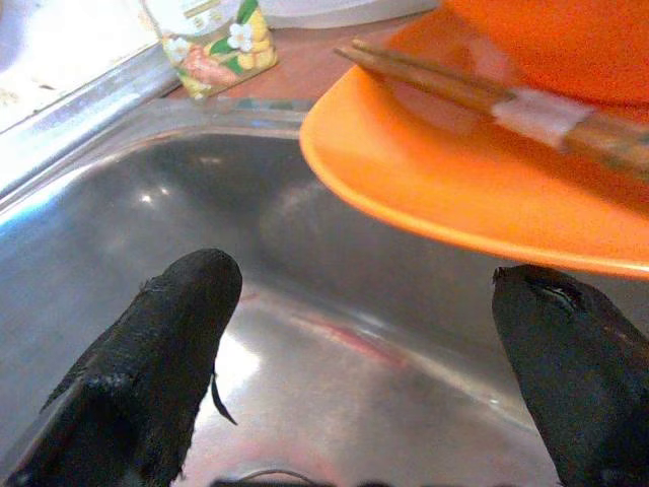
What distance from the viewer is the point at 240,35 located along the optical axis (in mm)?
287

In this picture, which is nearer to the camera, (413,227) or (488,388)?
(413,227)

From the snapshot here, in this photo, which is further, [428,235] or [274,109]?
[274,109]

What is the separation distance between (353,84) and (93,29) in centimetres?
29.6

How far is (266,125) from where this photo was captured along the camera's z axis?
223 millimetres

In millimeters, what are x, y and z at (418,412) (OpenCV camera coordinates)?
(54, 100, 246)

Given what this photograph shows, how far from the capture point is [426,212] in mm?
97

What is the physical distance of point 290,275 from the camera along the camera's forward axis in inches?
12.17

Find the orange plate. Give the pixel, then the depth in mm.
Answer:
[478, 193], 110 mm

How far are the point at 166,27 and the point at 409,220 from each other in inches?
10.23

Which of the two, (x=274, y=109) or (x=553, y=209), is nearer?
(x=553, y=209)

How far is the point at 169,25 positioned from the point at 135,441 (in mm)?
283

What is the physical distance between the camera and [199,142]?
25.2 cm

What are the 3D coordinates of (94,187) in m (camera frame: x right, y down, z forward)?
(-0.154, -0.038, 0.272)

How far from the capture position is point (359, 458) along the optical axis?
0.795 ft

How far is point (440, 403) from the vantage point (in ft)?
0.79

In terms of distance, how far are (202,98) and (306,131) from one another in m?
0.19

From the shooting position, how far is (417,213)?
0.314ft
